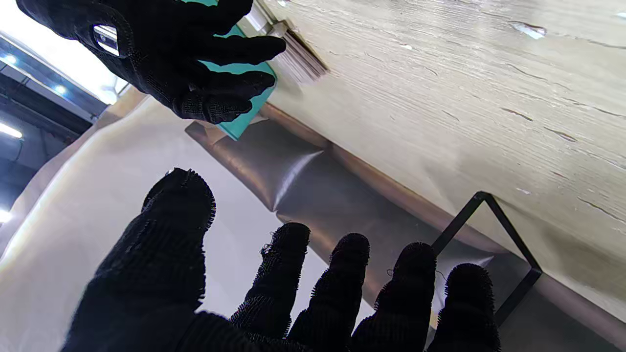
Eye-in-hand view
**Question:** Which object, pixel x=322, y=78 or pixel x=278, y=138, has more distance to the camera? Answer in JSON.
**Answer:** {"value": "pixel x=278, y=138"}

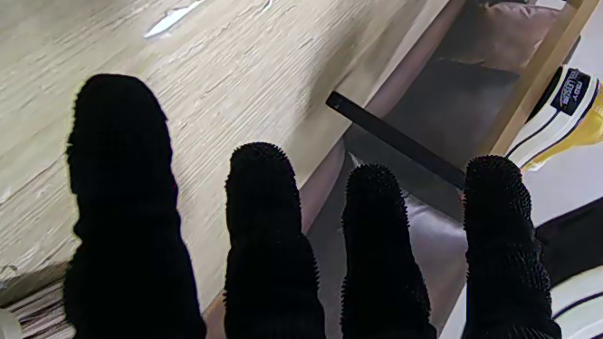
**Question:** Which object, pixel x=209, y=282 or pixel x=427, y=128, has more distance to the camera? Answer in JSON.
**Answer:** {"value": "pixel x=427, y=128"}

